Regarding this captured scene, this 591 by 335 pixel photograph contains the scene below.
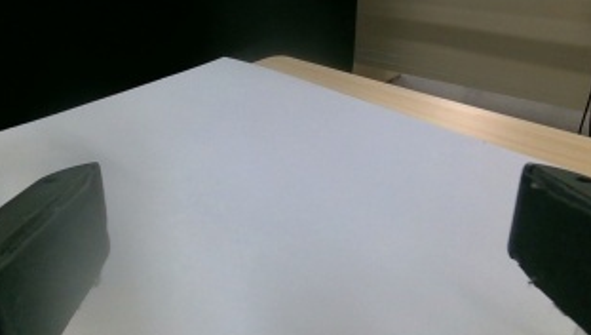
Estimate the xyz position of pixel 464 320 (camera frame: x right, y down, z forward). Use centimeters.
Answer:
(8.3, 7.5, 21.1)

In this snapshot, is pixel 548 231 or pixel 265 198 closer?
pixel 548 231

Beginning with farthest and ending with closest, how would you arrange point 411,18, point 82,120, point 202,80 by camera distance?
point 411,18, point 202,80, point 82,120

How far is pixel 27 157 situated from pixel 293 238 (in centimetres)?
29.1

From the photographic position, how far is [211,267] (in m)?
0.251

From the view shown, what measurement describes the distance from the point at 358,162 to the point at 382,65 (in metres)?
1.466

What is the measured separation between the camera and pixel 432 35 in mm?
1504

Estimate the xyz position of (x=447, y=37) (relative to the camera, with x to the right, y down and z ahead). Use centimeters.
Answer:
(53.4, -46.0, 147.0)

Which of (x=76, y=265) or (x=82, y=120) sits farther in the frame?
(x=82, y=120)

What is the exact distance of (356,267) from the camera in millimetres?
244

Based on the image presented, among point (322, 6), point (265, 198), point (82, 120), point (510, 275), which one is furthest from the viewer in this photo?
point (322, 6)

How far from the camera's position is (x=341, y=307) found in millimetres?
221

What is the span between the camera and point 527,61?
52.31 inches

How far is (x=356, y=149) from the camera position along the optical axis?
35.7 centimetres

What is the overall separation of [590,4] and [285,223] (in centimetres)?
128.2

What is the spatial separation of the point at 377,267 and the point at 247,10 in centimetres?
85.5

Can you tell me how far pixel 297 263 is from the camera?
0.820ft

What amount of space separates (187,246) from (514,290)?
19.0 cm

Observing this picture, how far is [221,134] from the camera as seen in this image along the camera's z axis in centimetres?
39.7

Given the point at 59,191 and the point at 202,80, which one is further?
the point at 202,80

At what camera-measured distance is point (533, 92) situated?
1361mm

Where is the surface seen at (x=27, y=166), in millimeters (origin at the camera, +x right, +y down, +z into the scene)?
(-252, -1, 372)

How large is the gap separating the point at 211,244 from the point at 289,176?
3.52 inches
